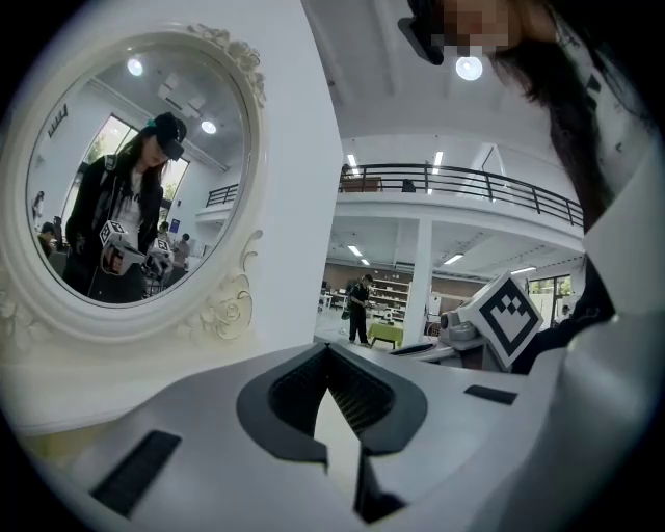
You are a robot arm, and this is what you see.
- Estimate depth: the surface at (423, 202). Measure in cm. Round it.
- approx. 241 cm
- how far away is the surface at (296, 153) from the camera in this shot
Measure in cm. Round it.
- approx. 51 cm
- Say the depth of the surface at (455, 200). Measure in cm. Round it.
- approx. 219 cm
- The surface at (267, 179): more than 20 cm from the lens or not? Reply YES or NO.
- YES
